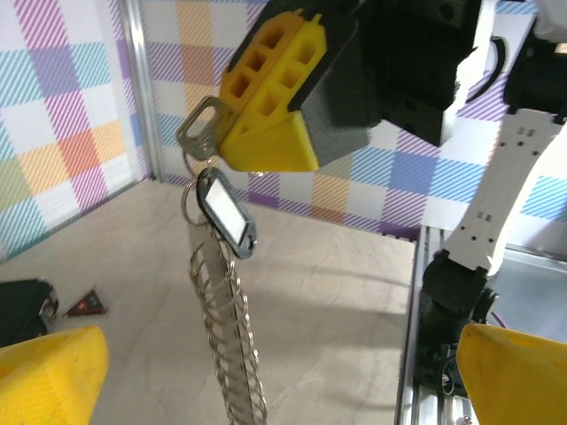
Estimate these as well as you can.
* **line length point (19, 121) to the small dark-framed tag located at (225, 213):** 0.704 metres
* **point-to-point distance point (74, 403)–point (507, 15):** 0.727 metres
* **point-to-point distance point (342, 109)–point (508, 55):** 0.606 metres
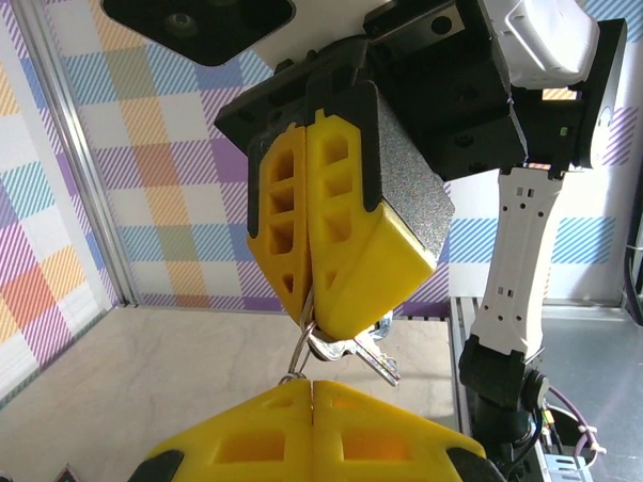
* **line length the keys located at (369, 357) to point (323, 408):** 0.059 metres
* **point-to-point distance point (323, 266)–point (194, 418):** 0.583 metres
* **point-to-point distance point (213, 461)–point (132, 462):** 0.601 metres
